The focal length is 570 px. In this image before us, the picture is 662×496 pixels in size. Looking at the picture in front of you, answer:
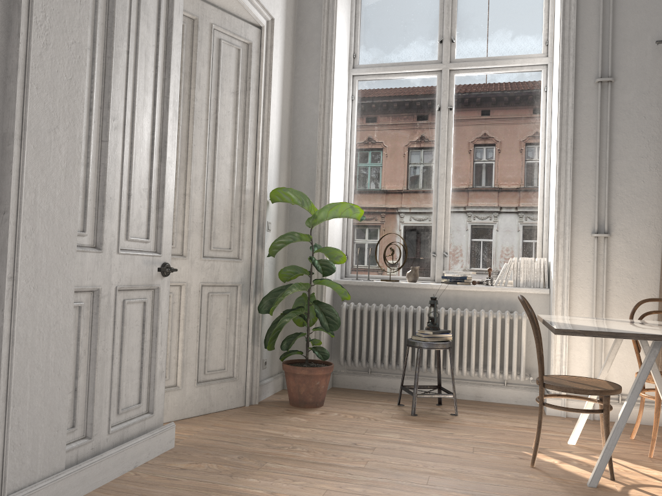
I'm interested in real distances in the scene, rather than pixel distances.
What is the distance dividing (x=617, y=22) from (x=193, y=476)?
13.9ft

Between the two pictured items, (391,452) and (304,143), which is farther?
(304,143)

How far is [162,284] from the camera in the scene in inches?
123

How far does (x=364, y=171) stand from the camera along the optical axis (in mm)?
5290

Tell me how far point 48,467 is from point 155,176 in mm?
1489

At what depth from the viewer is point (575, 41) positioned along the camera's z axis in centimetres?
432

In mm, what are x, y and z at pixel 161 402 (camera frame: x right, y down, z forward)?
(-929, 817, 3140)

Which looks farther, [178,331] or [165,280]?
[178,331]

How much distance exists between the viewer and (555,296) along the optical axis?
431cm

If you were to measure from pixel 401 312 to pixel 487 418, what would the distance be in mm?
1077

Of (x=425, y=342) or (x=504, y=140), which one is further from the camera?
(x=504, y=140)

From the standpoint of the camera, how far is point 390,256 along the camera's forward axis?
5.19 meters

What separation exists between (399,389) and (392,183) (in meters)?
1.86

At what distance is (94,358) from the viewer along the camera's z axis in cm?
260

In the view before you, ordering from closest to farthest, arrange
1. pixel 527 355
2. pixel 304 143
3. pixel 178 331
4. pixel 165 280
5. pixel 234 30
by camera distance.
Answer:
pixel 165 280 < pixel 178 331 < pixel 234 30 < pixel 527 355 < pixel 304 143

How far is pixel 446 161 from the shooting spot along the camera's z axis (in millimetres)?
5058

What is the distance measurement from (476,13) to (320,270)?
9.20ft

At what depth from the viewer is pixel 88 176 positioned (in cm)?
254

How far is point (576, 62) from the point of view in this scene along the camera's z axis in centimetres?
435

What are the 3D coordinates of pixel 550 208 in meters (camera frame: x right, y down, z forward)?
(1.81, -0.37, 4.71)

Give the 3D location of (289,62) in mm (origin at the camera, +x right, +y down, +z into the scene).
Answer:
(-348, -1620, 4867)

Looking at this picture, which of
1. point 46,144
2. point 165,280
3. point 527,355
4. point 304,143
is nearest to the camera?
point 46,144

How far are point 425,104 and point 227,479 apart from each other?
12.1ft
